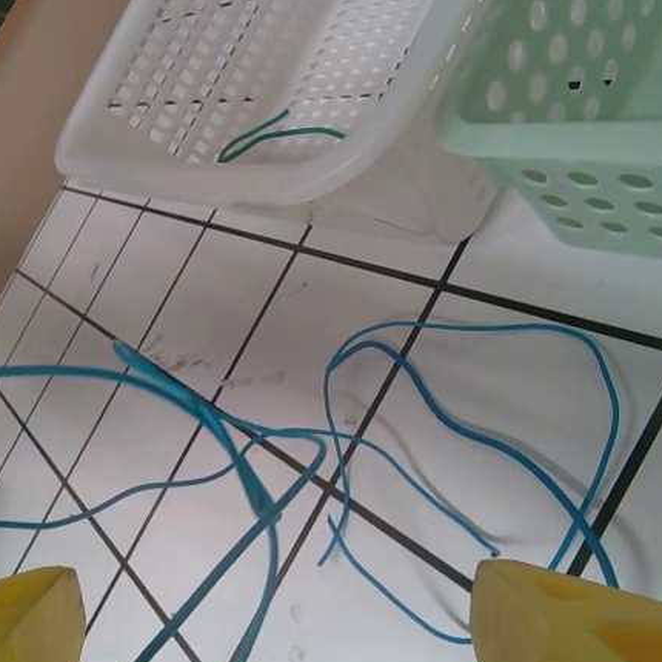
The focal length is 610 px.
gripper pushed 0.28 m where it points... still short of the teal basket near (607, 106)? Nope
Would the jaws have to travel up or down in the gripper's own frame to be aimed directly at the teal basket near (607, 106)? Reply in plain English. You'd move up.
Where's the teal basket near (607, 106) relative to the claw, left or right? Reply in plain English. Right, no doubt.
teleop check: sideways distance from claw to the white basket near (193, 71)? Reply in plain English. That's 0.048 m to the left.
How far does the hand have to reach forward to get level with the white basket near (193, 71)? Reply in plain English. Estimated 0.365 m.
